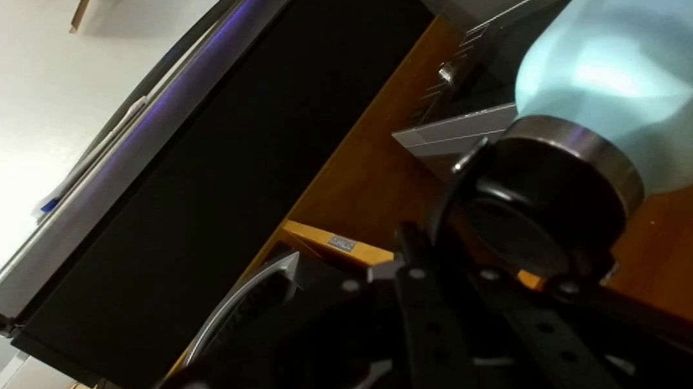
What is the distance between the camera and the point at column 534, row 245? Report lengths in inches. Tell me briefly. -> Looks like 5.9 inches.
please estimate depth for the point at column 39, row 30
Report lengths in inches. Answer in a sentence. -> The depth is 101.4 inches.
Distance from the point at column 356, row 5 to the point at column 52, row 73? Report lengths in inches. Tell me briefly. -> Just about 92.5 inches.
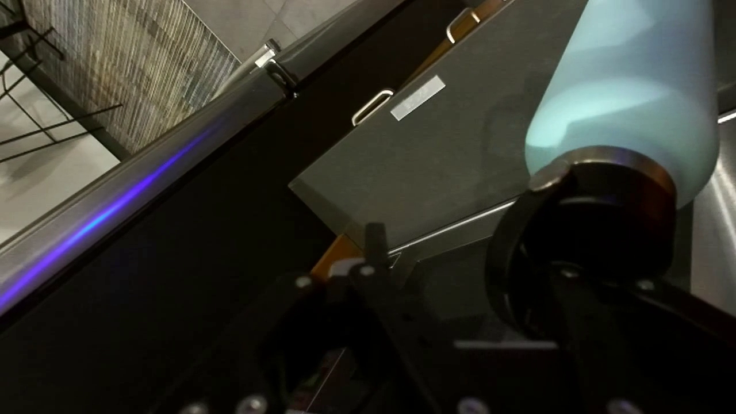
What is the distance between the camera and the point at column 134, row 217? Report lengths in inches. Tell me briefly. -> Looks like 21.7 inches.
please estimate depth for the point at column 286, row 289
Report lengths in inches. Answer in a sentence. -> The depth is 4.5 inches.
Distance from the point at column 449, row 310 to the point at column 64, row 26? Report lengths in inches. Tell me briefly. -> Just about 106.8 inches.
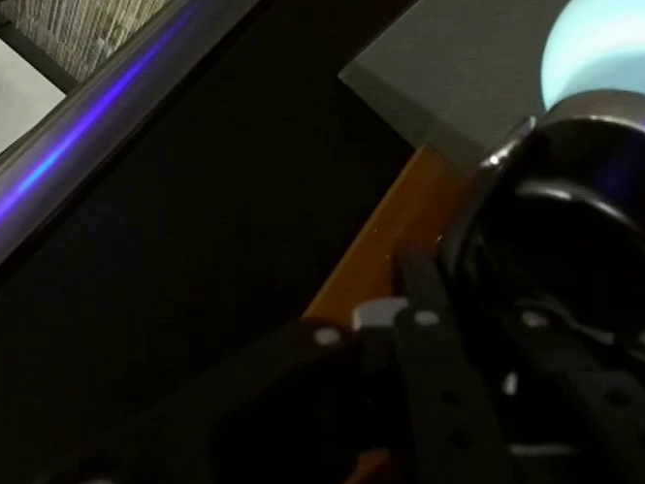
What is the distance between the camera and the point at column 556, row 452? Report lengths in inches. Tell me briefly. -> Looks like 3.9 inches.
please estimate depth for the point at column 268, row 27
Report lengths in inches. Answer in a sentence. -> The depth is 28.8 inches.
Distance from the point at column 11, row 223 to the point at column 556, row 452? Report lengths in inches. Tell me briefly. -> Just about 23.3 inches.
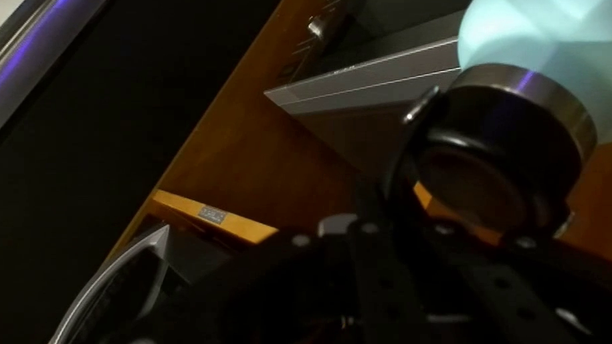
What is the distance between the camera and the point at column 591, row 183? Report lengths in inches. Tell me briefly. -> Looks like 15.1 inches.
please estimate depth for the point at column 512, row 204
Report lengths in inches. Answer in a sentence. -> The depth is 5.7 inches.
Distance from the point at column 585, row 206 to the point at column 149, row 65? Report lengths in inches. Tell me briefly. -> Just about 26.4 inches.
